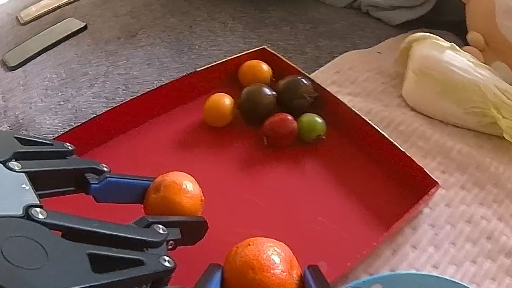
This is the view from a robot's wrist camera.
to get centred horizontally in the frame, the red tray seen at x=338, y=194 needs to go left.
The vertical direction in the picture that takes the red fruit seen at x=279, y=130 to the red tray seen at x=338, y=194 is down.
